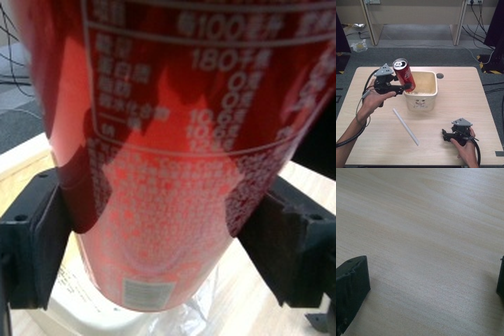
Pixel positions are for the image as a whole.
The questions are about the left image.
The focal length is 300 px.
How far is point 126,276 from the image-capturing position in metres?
0.08

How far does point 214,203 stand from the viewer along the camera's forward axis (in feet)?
0.21

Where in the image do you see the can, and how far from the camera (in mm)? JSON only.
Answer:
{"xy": [184, 140], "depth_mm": 49}

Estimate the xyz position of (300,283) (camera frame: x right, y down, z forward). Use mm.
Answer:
(32, 28, 78)

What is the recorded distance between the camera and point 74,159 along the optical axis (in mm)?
59

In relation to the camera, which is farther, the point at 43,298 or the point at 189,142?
the point at 43,298

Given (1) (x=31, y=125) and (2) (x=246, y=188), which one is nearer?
(2) (x=246, y=188)

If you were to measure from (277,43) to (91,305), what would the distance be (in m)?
0.31

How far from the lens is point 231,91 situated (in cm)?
4.4

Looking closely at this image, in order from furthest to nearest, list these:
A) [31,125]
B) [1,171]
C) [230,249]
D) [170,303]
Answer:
[31,125], [230,249], [1,171], [170,303]

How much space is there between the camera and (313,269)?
3.02 inches

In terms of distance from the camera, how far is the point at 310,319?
31.9 centimetres

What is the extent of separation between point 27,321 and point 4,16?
1665 millimetres

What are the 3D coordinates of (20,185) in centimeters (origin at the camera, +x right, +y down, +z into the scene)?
(-12.7, 1.5, 24.8)

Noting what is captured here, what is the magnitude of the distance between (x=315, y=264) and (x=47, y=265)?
2.57 inches

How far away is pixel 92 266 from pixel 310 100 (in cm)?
7.4

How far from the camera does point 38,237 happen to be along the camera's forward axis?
0.07 m

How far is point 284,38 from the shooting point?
0.129 feet
